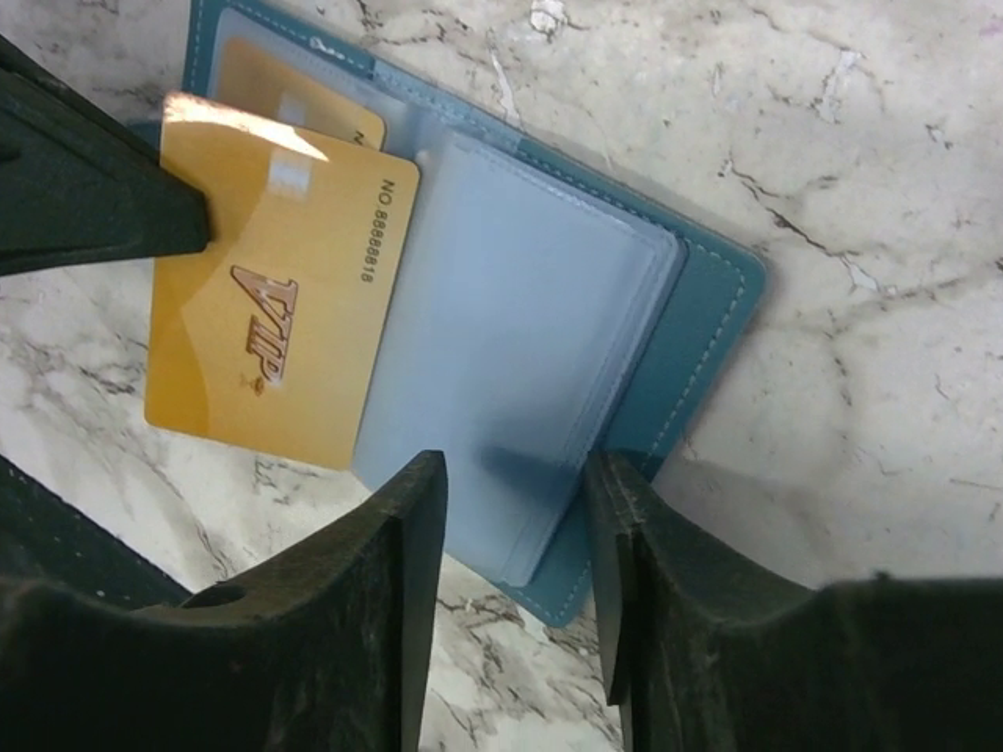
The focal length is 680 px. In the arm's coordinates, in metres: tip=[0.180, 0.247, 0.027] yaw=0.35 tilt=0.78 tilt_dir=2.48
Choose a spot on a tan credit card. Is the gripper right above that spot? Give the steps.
Tan credit card: at (268, 304)
Spot straight below the gripper: (541, 448)
Error right in the picture ~ -0.065 m
Error up in the picture ~ 0.032 m
Picture right, in the arm's axes = (cos(yaw), sin(yaw)) = (cos(0.35), sin(0.35)) = (0.939, 0.343)
Picture up, in the arm's axes = (-sin(yaw), cos(yaw)) = (-0.343, 0.939)
Move = error right * picture right + error up * picture up = -0.065 * (0.939, 0.343) + 0.032 * (-0.343, 0.939) = (-0.072, 0.008) m
Target = tip + move = (0.180, 0.247) + (-0.072, 0.008) = (0.108, 0.255) m
Distance to move = sqrt((-0.072)**2 + 0.008**2) = 0.072 m
Lined up (within 0.02 m)? 0.072 >= 0.02, so no
